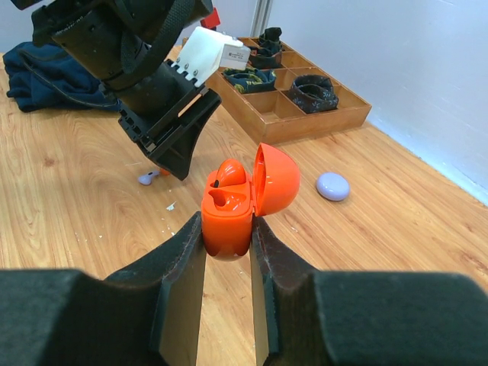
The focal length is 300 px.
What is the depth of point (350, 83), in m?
0.69
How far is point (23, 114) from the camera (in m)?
0.44
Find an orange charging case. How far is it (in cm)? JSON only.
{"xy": [261, 194], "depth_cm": 11.3}
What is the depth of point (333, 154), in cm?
52.5
